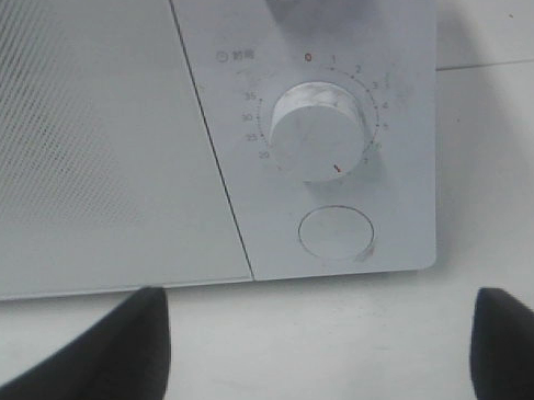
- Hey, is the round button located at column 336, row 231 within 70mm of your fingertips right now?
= no
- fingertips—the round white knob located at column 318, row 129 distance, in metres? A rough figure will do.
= 0.10
